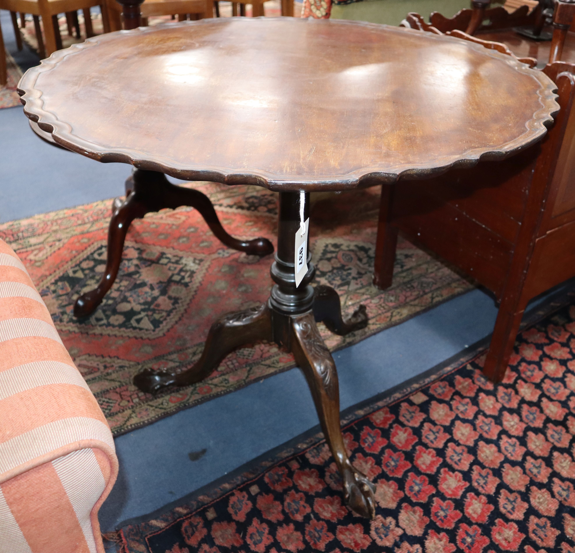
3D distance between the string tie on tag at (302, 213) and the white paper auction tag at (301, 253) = 0.06 m
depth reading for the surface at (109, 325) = 1.65 m
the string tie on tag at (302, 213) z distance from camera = 1.23 m
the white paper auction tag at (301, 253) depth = 1.23 m
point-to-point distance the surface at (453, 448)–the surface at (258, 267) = 0.66 m
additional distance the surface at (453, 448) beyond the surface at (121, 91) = 0.23 m
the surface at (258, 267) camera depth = 1.85 m
